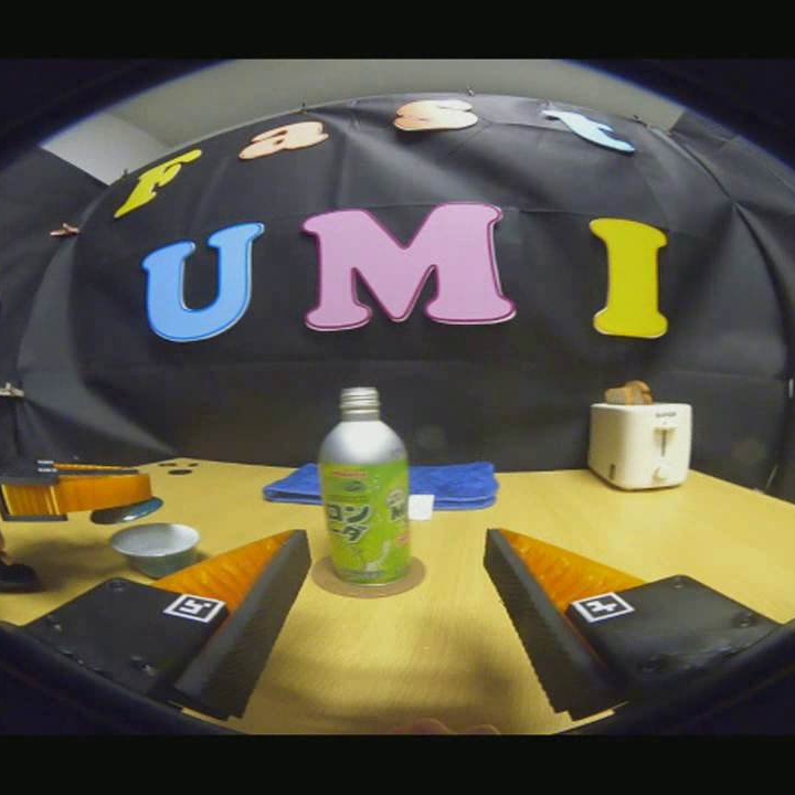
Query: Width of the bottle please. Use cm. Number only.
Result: 6.0
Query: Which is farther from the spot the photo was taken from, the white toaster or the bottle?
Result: white toaster
